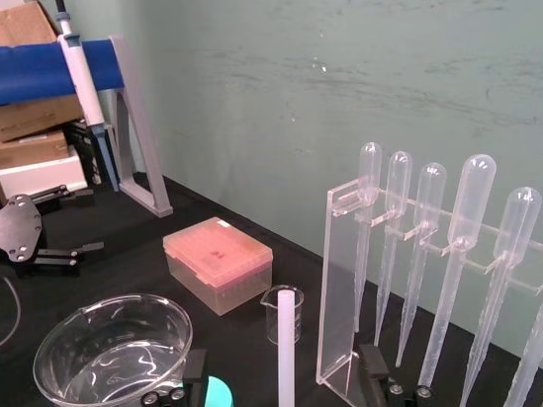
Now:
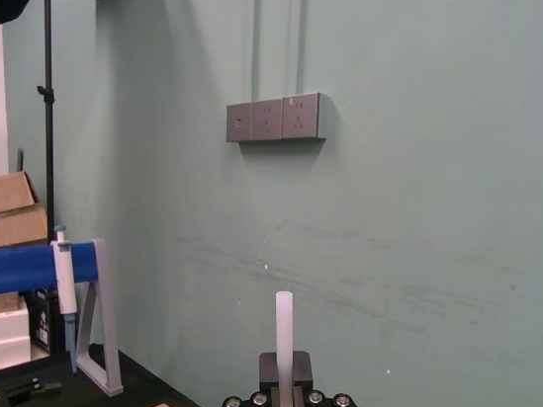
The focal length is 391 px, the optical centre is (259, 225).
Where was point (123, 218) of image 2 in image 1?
[152, 41]
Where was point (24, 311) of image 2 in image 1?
[75, 158]
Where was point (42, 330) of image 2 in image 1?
[96, 175]
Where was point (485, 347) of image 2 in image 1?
out of view
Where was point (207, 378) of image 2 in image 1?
[262, 207]
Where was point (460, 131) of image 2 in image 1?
out of view
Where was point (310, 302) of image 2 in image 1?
[380, 106]
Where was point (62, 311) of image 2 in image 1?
[88, 123]
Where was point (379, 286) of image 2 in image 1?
[478, 70]
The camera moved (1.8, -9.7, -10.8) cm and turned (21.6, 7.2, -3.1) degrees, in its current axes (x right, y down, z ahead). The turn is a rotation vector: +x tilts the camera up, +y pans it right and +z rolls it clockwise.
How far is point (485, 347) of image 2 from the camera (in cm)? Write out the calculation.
Same point in image 1: out of view, so can't triangulate
Estimated depth ~ 60.7 cm
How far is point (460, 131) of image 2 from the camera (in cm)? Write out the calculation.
Same point in image 1: out of view, so can't triangulate
Estimated depth ~ 61.4 cm
